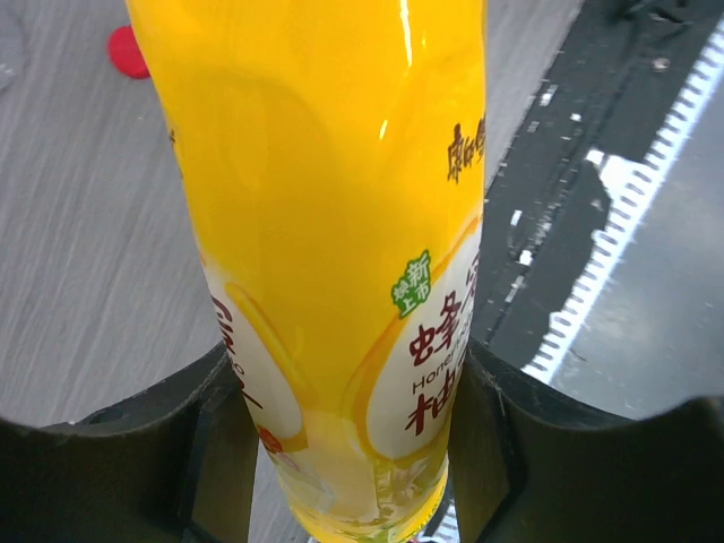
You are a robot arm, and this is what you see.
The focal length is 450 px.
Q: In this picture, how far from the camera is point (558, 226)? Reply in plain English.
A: In this image, the depth of point (558, 226) is roughly 13.9 inches.
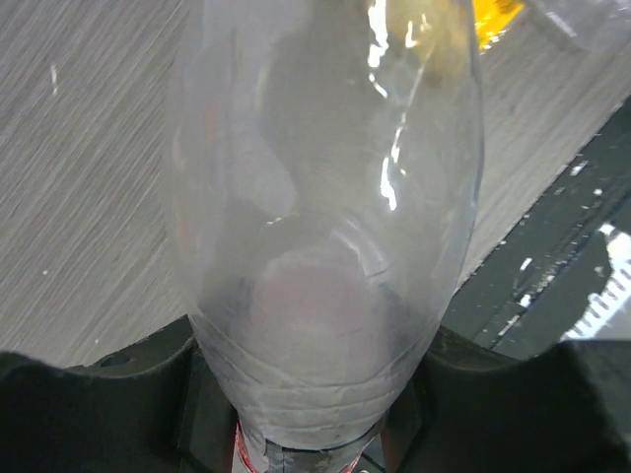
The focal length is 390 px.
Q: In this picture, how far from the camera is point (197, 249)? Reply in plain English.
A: In this image, the depth of point (197, 249) is roughly 12.7 inches.
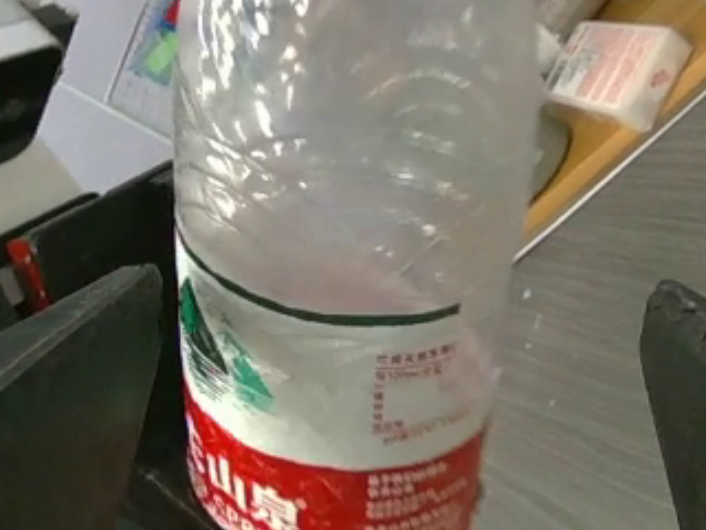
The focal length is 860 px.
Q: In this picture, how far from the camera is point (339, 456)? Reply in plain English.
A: In this image, the depth of point (339, 456) is roughly 6.2 inches.
